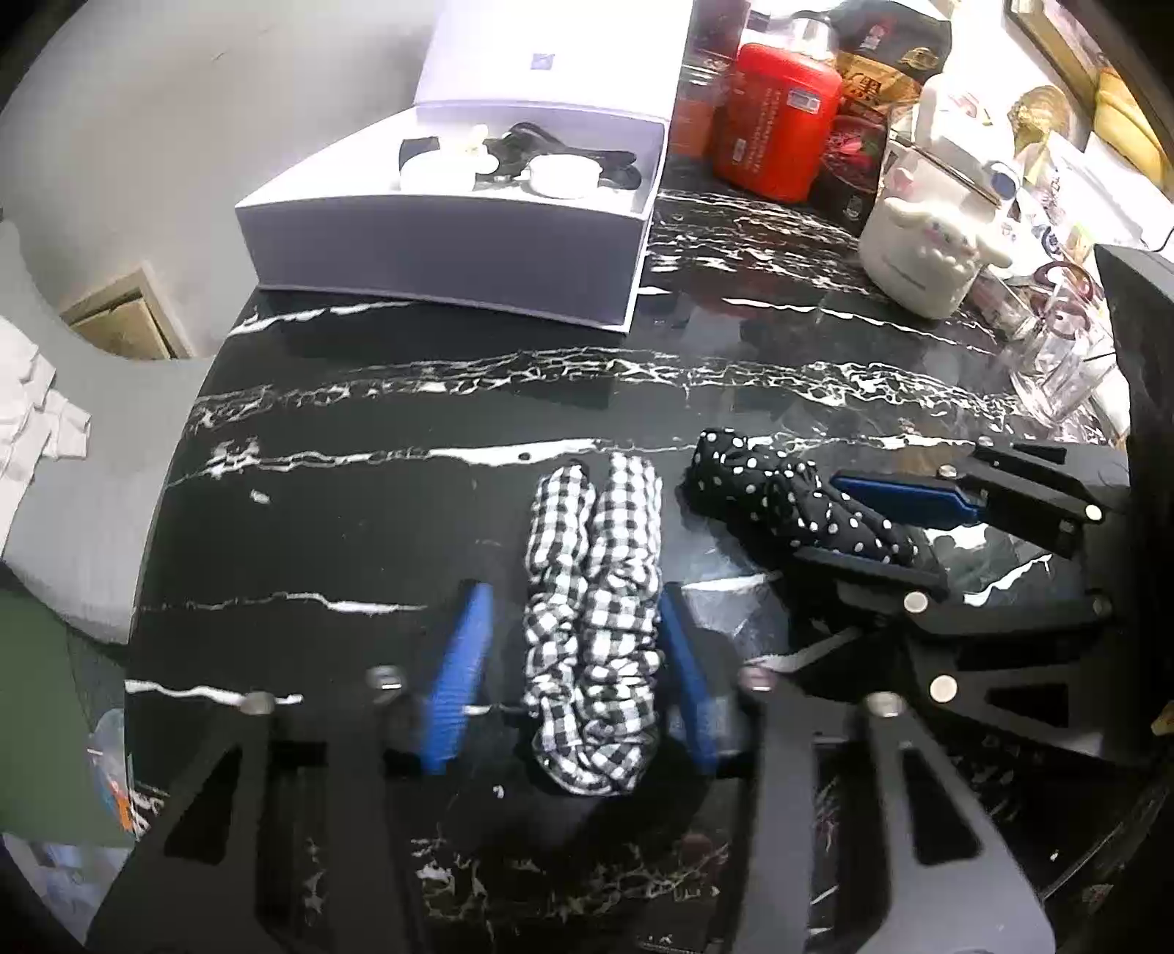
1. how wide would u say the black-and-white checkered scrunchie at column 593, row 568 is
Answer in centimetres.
3.1 centimetres
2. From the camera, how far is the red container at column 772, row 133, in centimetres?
28.5 centimetres
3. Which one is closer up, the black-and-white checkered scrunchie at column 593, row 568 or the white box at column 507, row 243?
the black-and-white checkered scrunchie
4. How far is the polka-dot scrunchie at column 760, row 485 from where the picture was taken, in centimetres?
13.7 centimetres
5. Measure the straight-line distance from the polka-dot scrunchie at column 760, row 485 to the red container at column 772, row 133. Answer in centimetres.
35.5 centimetres
